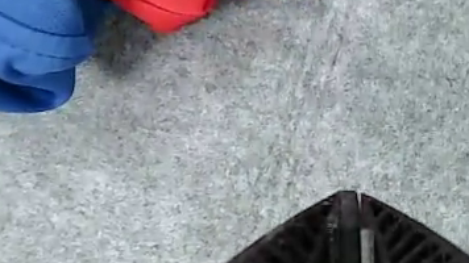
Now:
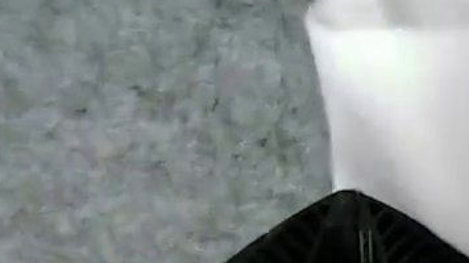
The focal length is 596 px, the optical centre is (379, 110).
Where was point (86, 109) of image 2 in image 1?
out of view
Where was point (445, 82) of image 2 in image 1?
out of view
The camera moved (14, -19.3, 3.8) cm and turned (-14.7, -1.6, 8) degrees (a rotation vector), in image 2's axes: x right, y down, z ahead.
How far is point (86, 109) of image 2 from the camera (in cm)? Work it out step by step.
In image 1: out of view, so can't triangulate
Estimated depth ≈ 11.9 cm
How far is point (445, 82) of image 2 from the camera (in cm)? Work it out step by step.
In image 1: out of view, so can't triangulate
Estimated depth ≈ 11.4 cm
